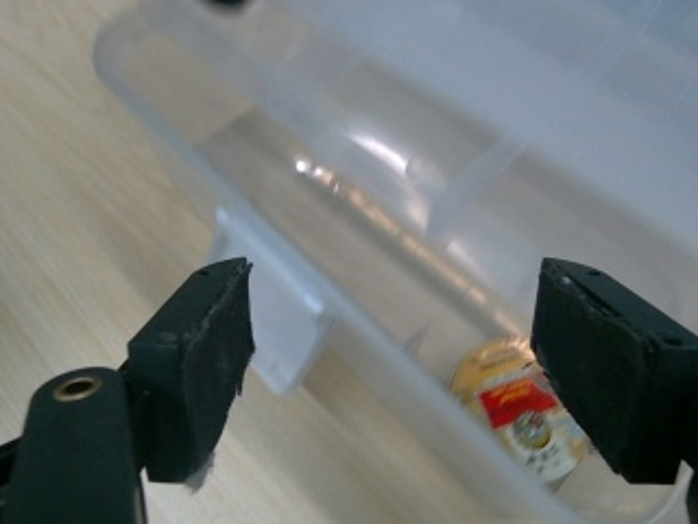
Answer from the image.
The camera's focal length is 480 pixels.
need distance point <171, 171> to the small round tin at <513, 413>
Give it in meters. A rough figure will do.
0.26 meters.

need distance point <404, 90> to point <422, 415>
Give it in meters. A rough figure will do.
0.24 meters.

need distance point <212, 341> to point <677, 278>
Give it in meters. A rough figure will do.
0.31 meters.

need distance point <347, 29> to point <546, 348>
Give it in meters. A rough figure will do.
0.37 meters.

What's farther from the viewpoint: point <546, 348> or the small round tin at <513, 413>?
The small round tin at <513, 413>.

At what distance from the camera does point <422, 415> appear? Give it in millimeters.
251 millimeters.

